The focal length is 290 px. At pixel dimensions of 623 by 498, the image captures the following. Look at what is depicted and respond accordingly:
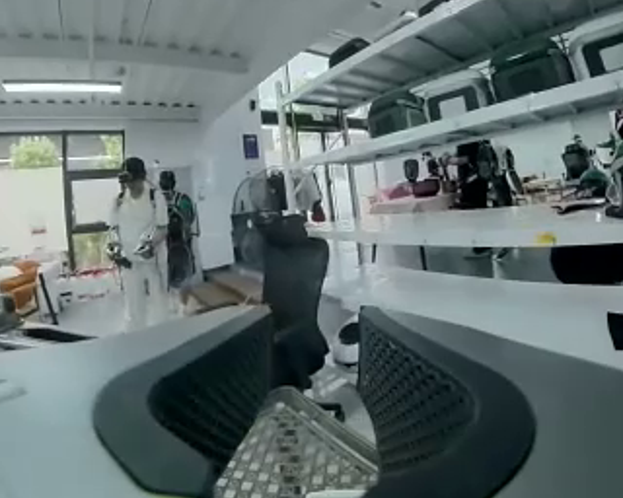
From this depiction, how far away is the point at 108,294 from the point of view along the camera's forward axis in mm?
3597

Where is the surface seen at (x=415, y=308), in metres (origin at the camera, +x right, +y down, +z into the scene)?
(0.495, 0.299, 1.412)

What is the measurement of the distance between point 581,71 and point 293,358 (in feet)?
5.108

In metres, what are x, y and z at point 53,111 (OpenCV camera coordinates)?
(-3.702, -1.677, 3.038)

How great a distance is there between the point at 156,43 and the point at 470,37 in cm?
279.1

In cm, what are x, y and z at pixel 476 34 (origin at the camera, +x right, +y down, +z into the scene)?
(73.7, -89.1, 94.0)

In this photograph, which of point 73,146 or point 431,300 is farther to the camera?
point 73,146

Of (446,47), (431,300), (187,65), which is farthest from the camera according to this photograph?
(187,65)

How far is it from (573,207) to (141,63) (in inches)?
133.08

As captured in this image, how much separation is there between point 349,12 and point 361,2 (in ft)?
0.430

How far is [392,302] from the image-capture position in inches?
59.87

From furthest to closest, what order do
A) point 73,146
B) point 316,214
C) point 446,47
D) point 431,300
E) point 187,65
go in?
point 316,214 > point 73,146 > point 187,65 > point 431,300 > point 446,47

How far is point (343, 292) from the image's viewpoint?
1747 mm

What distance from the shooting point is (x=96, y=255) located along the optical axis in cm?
396.0

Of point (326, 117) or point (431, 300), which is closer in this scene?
point (431, 300)

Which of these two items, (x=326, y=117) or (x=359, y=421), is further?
(x=326, y=117)

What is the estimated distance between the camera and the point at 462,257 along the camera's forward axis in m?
3.169

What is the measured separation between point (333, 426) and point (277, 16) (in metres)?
2.845

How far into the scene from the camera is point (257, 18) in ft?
6.751

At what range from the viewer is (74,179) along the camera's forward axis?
141.92 inches

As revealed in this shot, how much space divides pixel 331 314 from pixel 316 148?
4.687m

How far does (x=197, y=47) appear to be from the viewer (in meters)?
2.419

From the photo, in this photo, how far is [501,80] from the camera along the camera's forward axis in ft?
2.843
